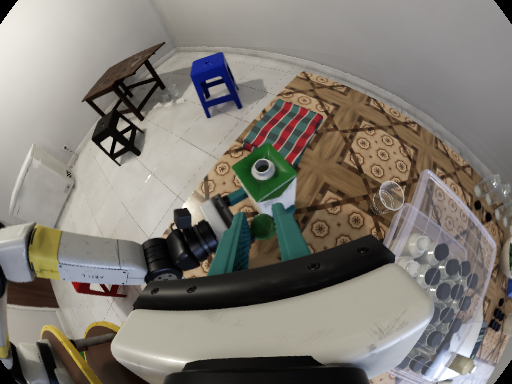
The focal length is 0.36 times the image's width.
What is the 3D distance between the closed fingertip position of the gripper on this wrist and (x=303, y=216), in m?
0.276

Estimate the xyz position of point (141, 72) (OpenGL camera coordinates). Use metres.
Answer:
(-1.880, 1.962, -2.166)

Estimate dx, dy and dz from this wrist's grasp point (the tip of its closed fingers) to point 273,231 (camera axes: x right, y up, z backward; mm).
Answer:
(12, -12, 6)

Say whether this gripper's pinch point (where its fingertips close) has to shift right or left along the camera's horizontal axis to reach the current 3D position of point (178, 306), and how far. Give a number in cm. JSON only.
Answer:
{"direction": "left", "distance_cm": 3.4}

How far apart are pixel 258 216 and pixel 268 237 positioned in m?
0.024

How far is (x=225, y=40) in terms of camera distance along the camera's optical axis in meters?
1.814

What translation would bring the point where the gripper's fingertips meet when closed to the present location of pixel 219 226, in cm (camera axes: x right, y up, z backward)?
(-6.7, -3.2, -12.2)

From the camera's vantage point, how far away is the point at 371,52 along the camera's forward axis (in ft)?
3.351

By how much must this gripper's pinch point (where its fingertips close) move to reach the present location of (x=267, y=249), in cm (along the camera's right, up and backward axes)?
(2.2, -10.9, -23.7)

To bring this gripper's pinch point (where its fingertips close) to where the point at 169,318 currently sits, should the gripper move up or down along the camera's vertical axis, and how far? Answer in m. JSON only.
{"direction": "down", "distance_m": 0.019}

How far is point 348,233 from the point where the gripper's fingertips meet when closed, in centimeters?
31.6

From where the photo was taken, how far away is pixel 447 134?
3.298 ft

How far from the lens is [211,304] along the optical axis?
0.056 meters

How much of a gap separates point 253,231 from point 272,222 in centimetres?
2.1

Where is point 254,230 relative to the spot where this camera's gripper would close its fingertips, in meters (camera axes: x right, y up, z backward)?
(-0.006, -0.012, 0.003)

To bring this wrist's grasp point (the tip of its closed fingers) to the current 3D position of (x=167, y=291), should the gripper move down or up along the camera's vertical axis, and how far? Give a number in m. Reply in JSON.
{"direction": "down", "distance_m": 0.017}

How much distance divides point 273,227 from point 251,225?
2.2 cm

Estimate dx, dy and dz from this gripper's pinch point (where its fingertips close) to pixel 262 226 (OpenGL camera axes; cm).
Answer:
(0.2, -0.8, 0.3)

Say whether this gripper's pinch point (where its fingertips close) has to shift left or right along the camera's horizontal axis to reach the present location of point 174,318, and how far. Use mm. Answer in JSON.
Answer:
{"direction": "left", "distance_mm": 33}

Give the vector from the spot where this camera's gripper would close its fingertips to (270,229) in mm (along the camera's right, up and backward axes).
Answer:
(9, -10, 6)
